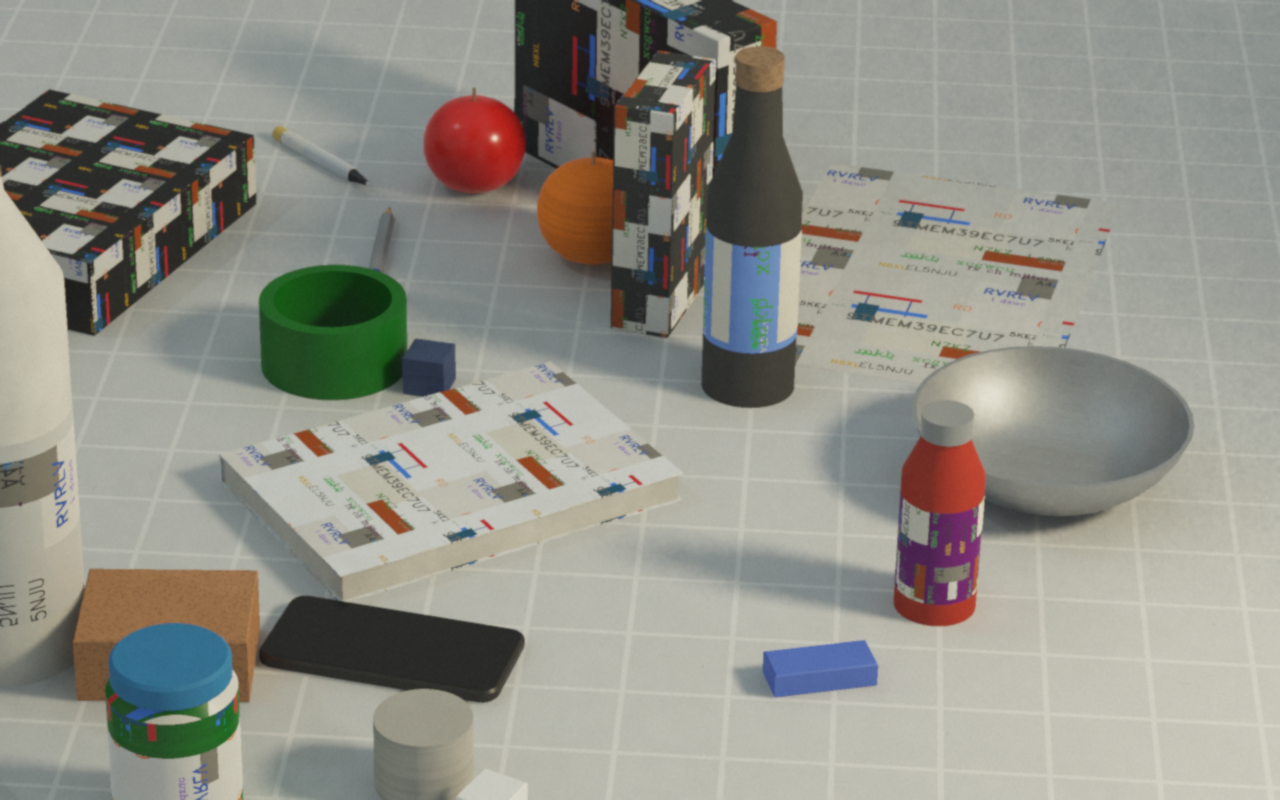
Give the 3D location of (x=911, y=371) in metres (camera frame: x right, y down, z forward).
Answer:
(0.176, -0.018, 2.379)

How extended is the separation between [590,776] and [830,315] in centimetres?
54.8

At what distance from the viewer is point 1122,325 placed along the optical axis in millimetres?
2439

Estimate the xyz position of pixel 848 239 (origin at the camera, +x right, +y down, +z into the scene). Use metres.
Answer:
(0.144, -0.111, 2.539)

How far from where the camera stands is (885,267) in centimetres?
250.4

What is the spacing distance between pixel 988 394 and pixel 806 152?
1.335 feet

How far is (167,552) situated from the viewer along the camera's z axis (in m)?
2.173

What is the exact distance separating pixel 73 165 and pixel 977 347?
0.624 metres

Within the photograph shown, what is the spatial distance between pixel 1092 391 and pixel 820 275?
259 millimetres

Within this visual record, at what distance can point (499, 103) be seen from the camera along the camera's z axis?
2.574 metres

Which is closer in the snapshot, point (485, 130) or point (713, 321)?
point (713, 321)

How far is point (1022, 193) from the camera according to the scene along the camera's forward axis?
102.61 inches

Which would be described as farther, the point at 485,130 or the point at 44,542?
the point at 485,130

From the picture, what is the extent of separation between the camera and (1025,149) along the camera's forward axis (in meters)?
2.669

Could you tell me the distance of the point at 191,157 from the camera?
8.228 ft

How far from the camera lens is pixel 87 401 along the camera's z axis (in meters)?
2.326

